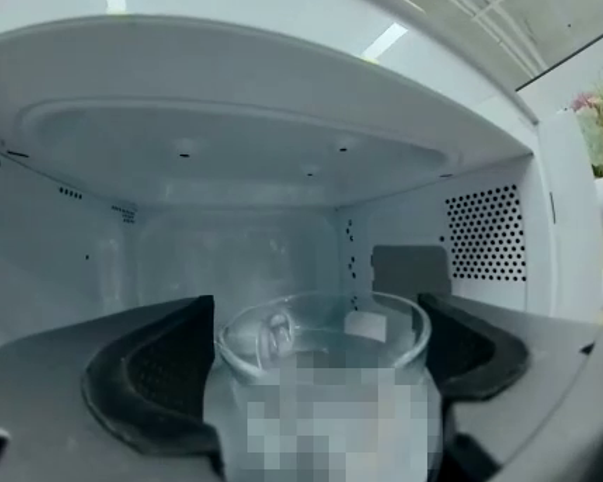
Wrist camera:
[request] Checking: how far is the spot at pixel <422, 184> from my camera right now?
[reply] 167 mm.
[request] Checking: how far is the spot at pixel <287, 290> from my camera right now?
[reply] 298 mm.
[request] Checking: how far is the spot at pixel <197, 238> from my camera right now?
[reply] 260 mm.
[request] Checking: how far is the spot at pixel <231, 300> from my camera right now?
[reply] 274 mm.
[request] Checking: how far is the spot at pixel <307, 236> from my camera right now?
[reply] 308 mm.
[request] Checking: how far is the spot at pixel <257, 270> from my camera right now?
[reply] 286 mm.
